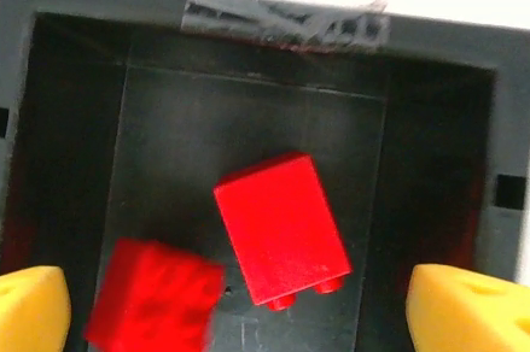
[request] Need to know: does aligning with the red lego at x=284, y=236 require a leftward move of the jaws? (Y/N)
[reply] N
[request] To get my fingers lined up with the black bin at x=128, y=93, which way and how far do I move sideways?
[reply] 4.0 cm left
[request] how far away is the red lego at x=284, y=236 from the camera in this shot
[reply] 14.3 cm
[request] How far should the end effector advance along its axis to be level with the black bin?
[reply] 9.6 cm
